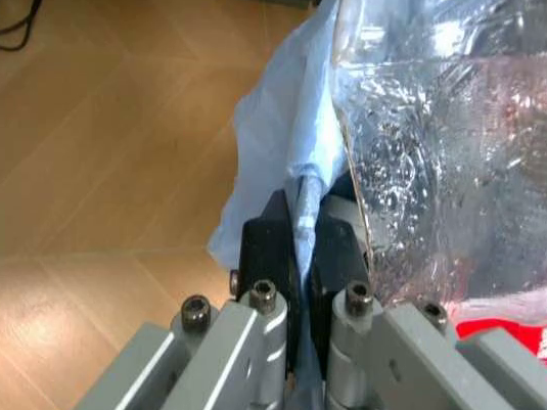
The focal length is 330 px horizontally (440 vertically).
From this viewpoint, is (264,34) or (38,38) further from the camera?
(264,34)

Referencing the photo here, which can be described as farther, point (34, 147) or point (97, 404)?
point (34, 147)

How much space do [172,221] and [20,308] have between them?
1.132ft

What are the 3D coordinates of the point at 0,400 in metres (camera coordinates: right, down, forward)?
(-0.554, 0.297, 0.639)

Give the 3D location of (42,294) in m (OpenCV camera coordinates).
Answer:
(-0.504, 0.147, 0.694)

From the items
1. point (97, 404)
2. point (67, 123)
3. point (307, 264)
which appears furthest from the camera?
point (67, 123)

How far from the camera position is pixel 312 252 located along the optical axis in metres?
0.095

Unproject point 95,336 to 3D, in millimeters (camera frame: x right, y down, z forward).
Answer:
(-397, 221, 715)

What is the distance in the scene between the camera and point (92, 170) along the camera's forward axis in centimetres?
77.6

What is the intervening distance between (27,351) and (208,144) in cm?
54.0

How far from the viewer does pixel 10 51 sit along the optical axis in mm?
757

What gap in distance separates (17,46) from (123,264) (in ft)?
1.529

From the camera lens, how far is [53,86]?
77.9cm

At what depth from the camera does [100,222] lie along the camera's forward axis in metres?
0.762

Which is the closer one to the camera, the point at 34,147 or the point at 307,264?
the point at 307,264

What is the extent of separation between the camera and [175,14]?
92.5 centimetres

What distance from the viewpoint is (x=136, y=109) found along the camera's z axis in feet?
2.754

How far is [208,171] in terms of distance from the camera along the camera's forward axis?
0.880 metres

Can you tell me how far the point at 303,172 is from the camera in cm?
10.1

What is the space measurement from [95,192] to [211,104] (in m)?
0.345

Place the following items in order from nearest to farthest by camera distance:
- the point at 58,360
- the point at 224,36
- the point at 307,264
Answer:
the point at 307,264 → the point at 58,360 → the point at 224,36

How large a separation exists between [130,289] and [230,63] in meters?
0.542

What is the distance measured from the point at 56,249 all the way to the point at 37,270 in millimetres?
49
